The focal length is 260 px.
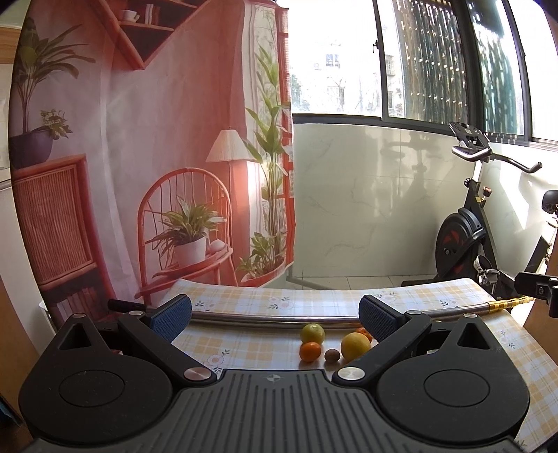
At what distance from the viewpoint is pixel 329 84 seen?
1423mm

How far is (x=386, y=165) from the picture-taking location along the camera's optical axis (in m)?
1.443

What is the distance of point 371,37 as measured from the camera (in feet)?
4.108

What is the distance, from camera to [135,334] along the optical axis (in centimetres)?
7.6

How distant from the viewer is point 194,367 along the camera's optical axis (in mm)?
64

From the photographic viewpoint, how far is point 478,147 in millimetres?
955

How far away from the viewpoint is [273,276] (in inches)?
52.51

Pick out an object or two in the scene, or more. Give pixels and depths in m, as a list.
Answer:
- brown kiwi [331,355]: 0.428 m
- metal rod [262,317]: 0.533 m
- yellow checked tablecloth [244,303]: 0.629 m
- exercise bike [467,240]: 1.061 m
- yellow lemon [355,345]: 0.409 m
- greenish lemon [313,333]: 0.466 m

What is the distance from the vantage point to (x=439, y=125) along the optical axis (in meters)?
1.347

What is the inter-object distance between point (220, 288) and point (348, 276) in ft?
3.890

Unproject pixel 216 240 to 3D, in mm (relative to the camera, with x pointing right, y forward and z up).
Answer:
(-219, 973, -16)

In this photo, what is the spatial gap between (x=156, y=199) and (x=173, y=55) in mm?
473

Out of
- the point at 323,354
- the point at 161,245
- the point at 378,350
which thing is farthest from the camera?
the point at 161,245

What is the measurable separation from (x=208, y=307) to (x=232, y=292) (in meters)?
0.092

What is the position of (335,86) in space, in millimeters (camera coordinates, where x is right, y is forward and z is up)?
(388, 1423, 947)

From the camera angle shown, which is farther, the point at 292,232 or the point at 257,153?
the point at 292,232

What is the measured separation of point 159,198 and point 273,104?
71.9 cm

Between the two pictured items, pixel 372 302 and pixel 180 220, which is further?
pixel 180 220
